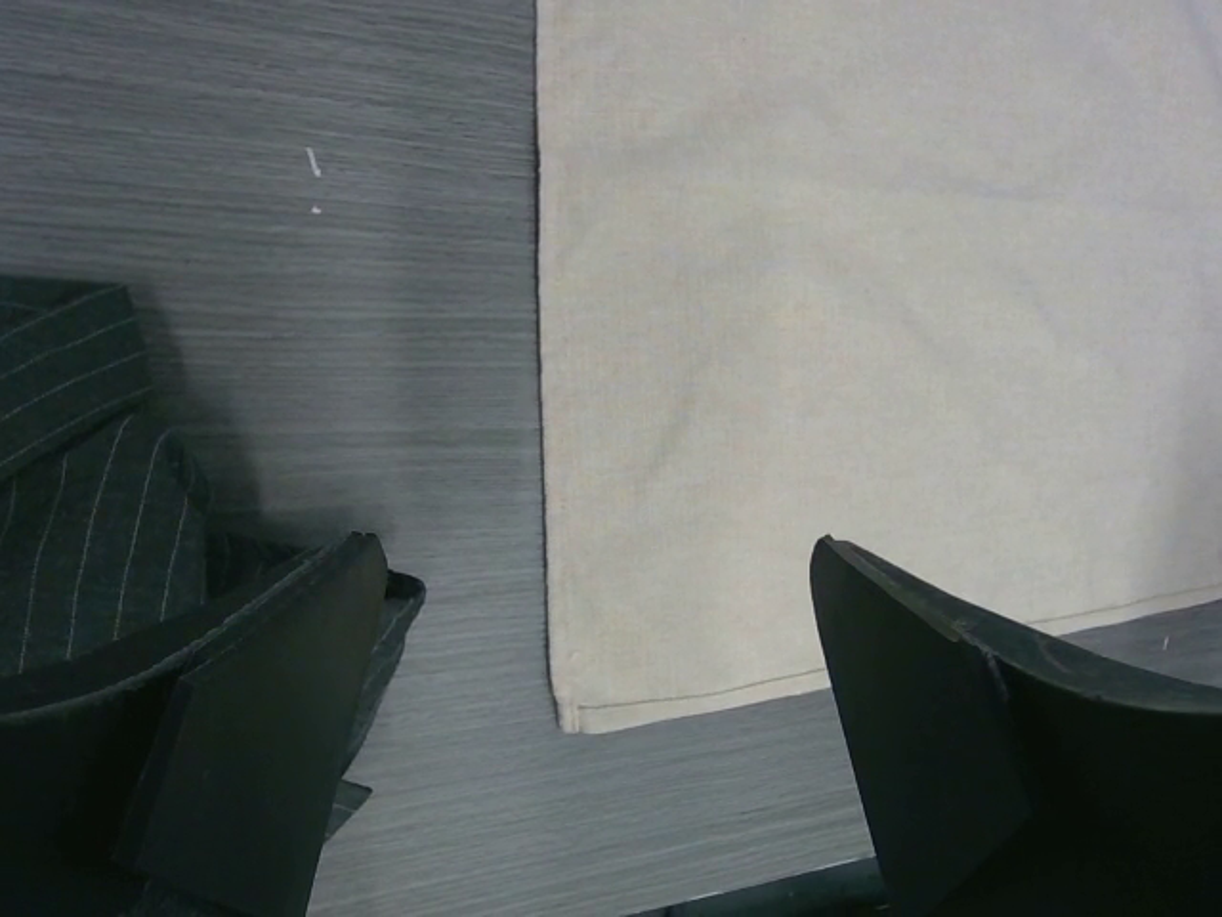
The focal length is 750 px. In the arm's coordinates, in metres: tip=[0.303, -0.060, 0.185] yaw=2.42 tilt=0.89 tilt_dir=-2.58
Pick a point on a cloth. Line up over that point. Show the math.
Cloth: at (881, 277)
Where the gripper would land: (461, 491)
Error right in the image ≈ 0.208 m
Error up in the image ≈ 0.103 m
Image right, in the arm's axes = (cos(yaw), sin(yaw)) = (cos(2.42), sin(2.42)) = (-0.751, 0.661)
Image up, in the arm's axes = (-sin(yaw), cos(yaw)) = (-0.661, -0.751)
Move = error right × image right + error up × image up = 0.208 × (-0.751, 0.661) + 0.103 × (-0.661, -0.751) = (-0.224, 0.060) m
New position = tip + move = (0.303, -0.060) + (-0.224, 0.060) = (0.079, 0.000) m
Length of the move = √((-0.224)² + 0.060²) = 0.232 m
Lined up before moving (within 0.02 m)? 0.232 ≥ 0.02, so no
